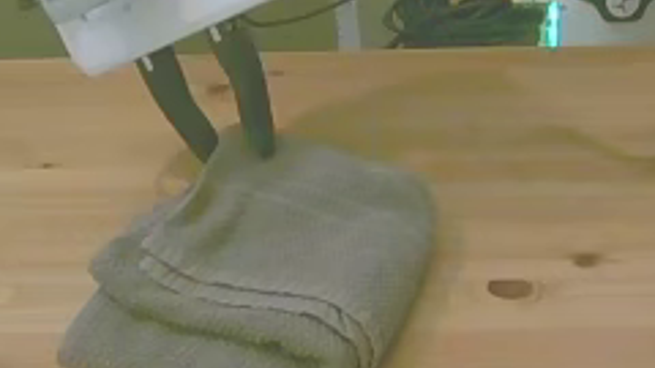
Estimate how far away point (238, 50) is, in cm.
74.3
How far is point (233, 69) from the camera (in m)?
0.744
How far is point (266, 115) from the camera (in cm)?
76.3
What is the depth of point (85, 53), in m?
0.794
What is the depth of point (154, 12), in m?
0.748
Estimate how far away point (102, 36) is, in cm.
78.0
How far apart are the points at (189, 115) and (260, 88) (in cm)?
6.9
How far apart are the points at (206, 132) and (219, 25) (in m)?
0.102
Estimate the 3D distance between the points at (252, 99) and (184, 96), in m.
0.070
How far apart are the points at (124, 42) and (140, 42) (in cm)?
1.5
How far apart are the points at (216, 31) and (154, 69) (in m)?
0.072
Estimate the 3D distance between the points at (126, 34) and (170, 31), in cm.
4.1
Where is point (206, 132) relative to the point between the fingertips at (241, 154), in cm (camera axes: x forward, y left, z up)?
1.4, 2.9, 1.6
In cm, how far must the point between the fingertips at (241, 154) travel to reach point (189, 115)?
4.8
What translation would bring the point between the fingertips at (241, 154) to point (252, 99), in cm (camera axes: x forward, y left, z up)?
-3.5, -1.5, 3.9
